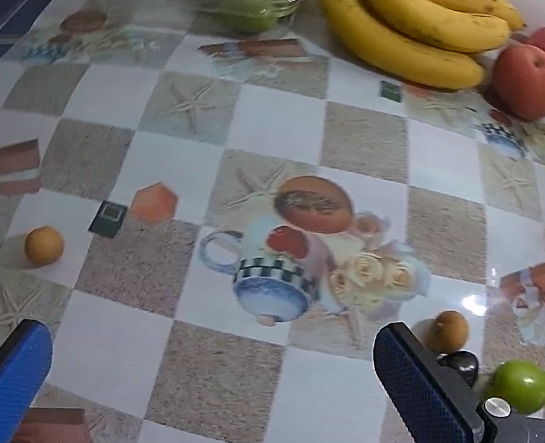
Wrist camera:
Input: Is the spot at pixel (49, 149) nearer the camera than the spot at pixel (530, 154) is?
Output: yes
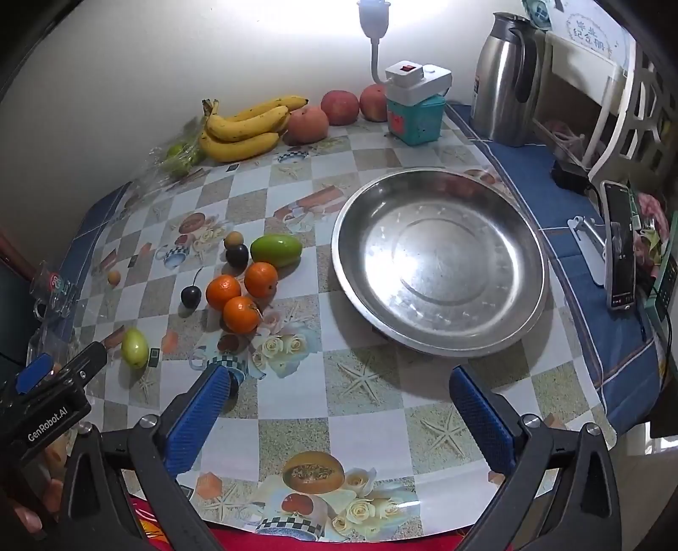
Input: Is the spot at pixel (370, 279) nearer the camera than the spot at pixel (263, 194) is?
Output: yes
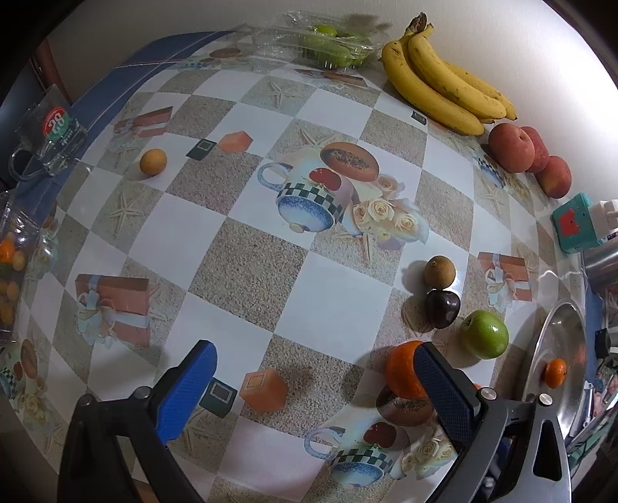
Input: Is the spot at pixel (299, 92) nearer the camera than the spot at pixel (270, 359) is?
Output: no
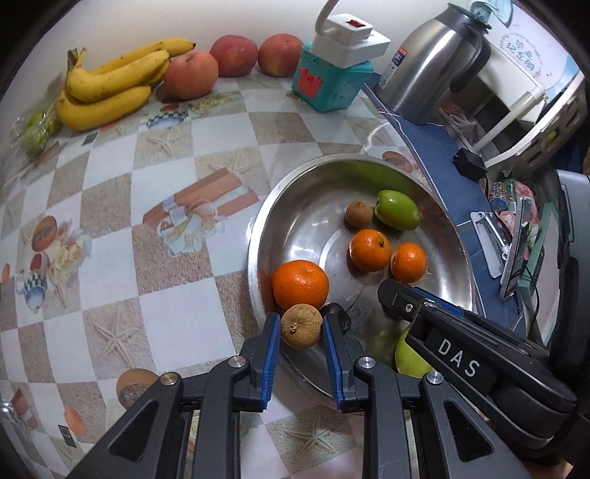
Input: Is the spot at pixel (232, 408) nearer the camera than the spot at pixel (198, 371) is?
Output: yes
